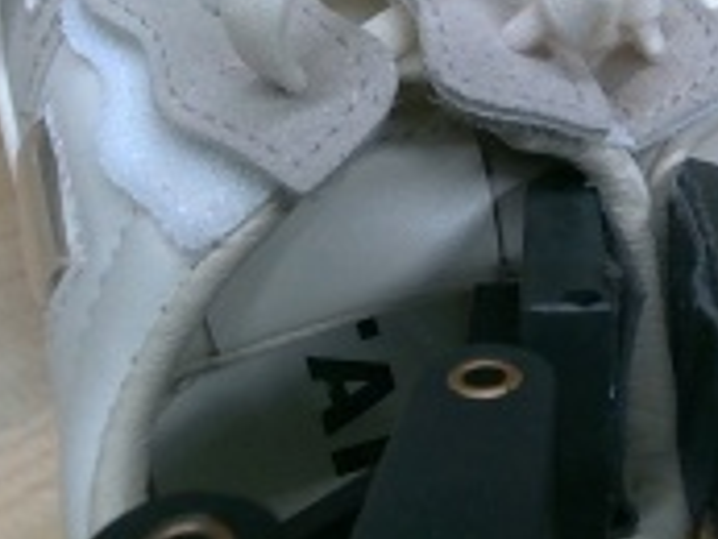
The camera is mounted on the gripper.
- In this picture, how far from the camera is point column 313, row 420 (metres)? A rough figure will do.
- Its depth is about 0.10 metres.
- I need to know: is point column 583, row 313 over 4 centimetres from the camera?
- yes
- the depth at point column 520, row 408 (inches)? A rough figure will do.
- Depth: 3 inches.
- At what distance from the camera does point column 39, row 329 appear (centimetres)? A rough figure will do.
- It's 19 centimetres away.
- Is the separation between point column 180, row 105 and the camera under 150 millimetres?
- yes
